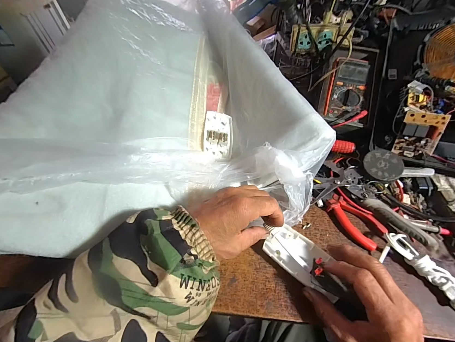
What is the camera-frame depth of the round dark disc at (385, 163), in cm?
35.0
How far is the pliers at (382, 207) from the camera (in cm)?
32.6
